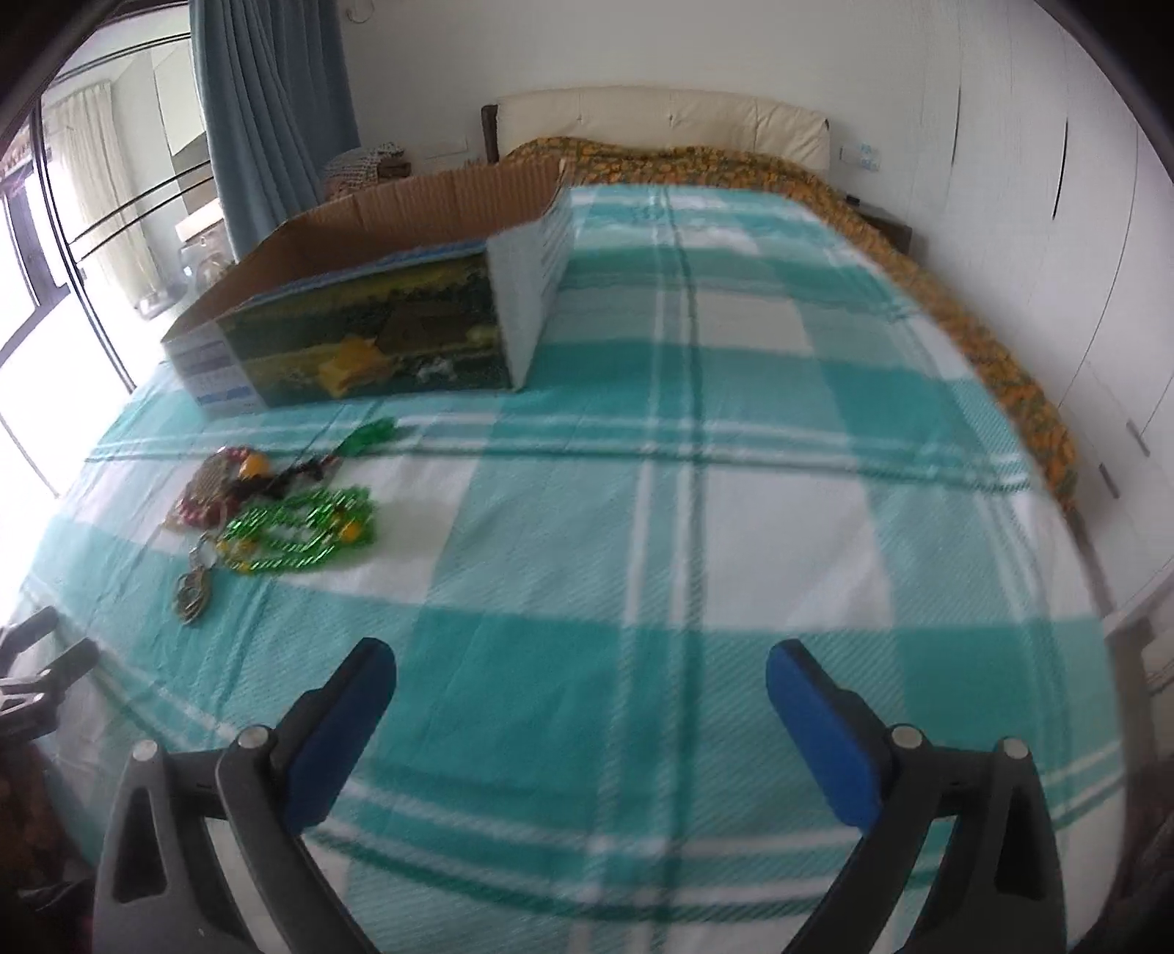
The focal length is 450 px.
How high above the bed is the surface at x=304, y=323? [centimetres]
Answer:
~6.0 centimeters
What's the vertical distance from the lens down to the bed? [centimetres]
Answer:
~14.2 centimeters
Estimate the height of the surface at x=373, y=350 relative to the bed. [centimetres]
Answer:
~3.5 centimeters
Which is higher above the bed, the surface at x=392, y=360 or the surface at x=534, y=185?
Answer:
The surface at x=534, y=185
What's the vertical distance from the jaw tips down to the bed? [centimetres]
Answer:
~1.8 centimeters
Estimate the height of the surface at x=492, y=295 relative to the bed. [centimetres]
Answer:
~5.7 centimeters
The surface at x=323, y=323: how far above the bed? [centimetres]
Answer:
~5.8 centimeters
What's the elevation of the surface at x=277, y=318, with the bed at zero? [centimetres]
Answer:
~6.8 centimeters
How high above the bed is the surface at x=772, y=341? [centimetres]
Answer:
~0.0 centimeters
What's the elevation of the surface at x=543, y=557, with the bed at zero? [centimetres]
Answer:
~0.0 centimeters
